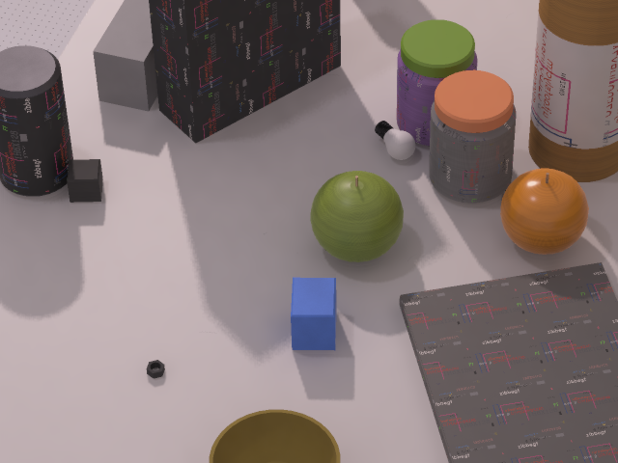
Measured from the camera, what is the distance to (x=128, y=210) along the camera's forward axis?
71.15 inches

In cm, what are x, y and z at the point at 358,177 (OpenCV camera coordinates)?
(4.1, -4.4, 172.9)

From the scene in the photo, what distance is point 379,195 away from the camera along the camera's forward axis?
171.9 cm

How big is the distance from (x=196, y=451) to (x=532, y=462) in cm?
25.8

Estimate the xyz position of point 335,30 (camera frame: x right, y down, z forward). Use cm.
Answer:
(2.4, -18.2, 189.8)

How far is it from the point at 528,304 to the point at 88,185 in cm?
39.1

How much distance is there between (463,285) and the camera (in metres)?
1.722

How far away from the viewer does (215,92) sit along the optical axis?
1.841 m

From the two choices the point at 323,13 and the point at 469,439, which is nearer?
the point at 469,439

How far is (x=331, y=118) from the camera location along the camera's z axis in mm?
1884

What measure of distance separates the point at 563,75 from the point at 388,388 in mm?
304

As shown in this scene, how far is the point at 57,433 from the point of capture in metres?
1.637

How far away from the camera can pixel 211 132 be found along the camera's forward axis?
186.9 cm

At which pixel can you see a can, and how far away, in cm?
[33, 122], 175.6 cm

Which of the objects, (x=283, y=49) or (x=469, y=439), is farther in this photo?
(x=283, y=49)

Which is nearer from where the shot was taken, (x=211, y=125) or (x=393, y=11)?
(x=211, y=125)

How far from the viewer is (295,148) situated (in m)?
1.858

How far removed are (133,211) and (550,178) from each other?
1.177 feet
